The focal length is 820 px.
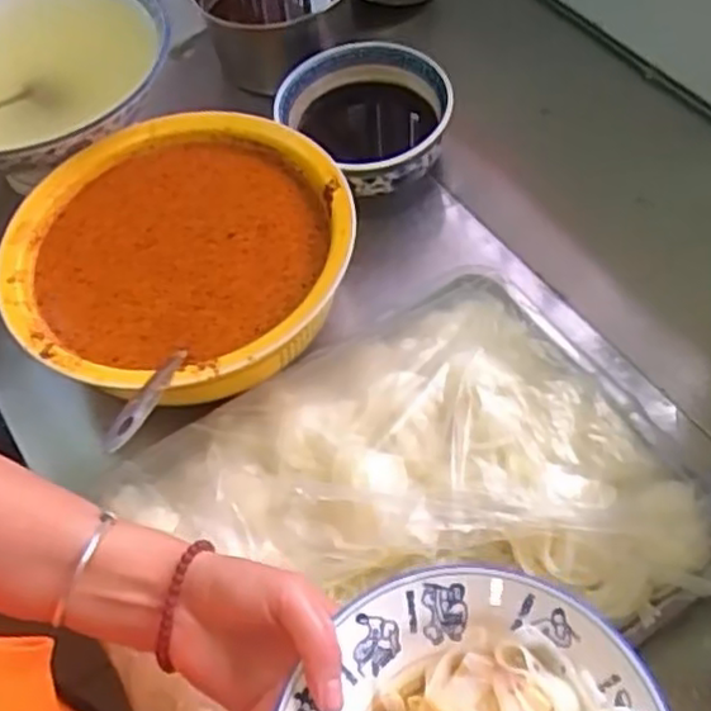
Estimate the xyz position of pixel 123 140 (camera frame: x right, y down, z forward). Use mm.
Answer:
(-226, -211, 806)

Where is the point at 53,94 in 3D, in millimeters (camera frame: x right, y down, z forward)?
(-299, -260, 821)

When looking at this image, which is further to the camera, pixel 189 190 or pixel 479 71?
pixel 479 71

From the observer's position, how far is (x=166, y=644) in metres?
0.450

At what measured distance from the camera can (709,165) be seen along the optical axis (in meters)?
0.848

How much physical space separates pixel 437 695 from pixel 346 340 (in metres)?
0.365

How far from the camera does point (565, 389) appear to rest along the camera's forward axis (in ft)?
2.148

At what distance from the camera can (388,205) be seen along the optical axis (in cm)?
88.1

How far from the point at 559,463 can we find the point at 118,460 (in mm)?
357

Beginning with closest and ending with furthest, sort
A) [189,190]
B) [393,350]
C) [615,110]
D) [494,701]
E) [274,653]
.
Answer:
[494,701] → [274,653] → [393,350] → [189,190] → [615,110]

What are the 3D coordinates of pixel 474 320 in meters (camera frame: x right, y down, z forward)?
(0.103, -0.031, 0.704)

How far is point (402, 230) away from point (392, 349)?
21.4 cm

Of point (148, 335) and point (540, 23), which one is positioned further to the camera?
point (540, 23)

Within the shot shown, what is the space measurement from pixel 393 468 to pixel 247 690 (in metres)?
0.203

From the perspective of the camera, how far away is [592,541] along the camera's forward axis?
22.69 inches

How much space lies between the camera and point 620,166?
896 mm

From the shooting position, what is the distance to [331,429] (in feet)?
2.070

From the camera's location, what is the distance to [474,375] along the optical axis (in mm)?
644

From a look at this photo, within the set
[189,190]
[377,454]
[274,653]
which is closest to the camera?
[274,653]

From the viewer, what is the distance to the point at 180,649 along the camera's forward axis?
1.476ft

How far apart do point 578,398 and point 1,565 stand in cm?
42.6

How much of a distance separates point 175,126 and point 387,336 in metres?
0.308

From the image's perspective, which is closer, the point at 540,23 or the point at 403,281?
the point at 403,281
